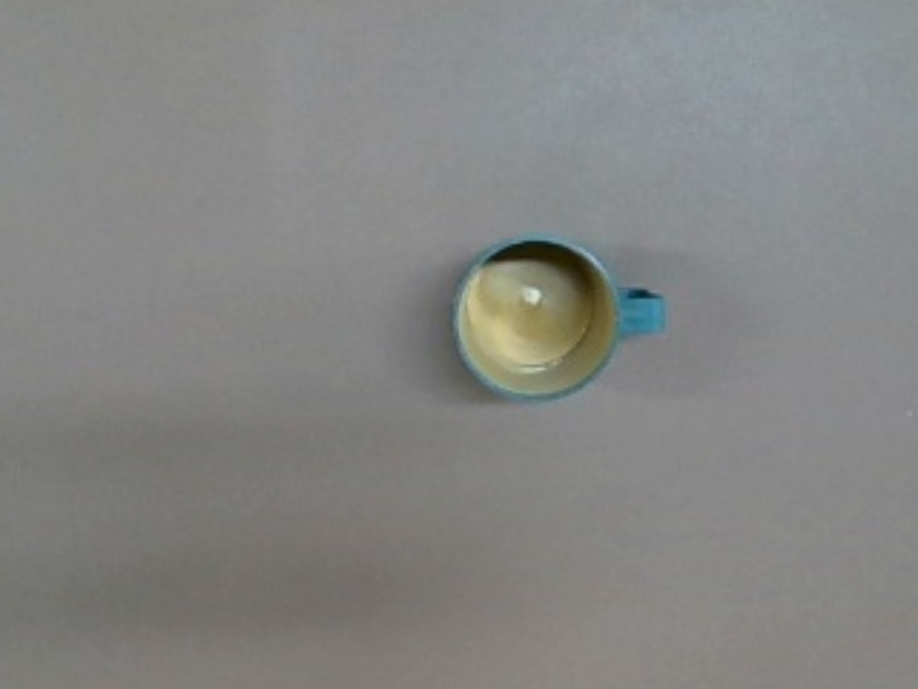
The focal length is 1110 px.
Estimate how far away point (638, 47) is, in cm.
60.9
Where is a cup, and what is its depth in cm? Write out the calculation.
Location: (540, 311)
Endpoints: (468, 367), (603, 270)
Apparent span = √((603 - 468)² + (367 - 270)²) = 166 px
Real span ≈ 9.4 cm
Depth = focal length × real span / apparent span = 1110 × 9.4 / 166 = 62.9 cm
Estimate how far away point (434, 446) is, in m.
0.663
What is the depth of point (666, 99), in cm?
61.5
